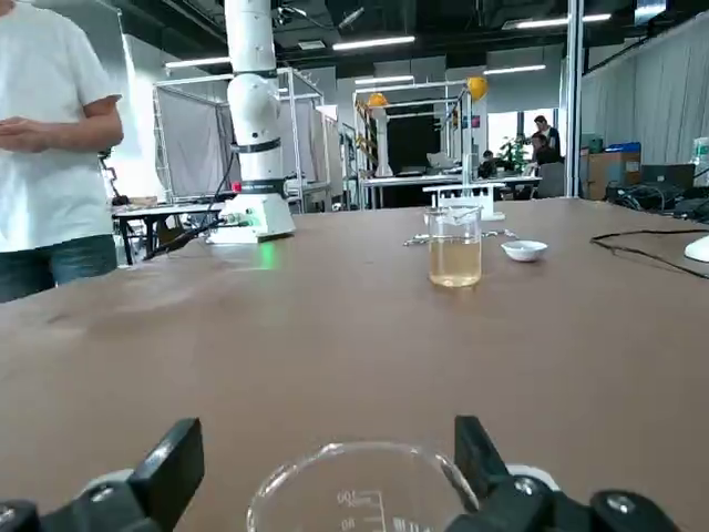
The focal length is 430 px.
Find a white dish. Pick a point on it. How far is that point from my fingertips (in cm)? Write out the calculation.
Where the fingertips would meet: pixel (332, 418), depth ≈ 15.6 cm
White dish: pixel (521, 249), depth ≈ 68.8 cm
Ahead = object depth − fingertip depth = 68.8 − 15.6 = 53.2 cm
Right of the fingertips ≈ 27.4 cm
Down from the fingertips ≈ -8.4 cm
Distance = √(ahead² + right² + down²) = √(53.2² + 27.4² + (-8.4)²) = 60.4 cm
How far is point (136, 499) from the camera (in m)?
0.10
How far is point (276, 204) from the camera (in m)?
1.10
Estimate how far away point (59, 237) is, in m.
1.07
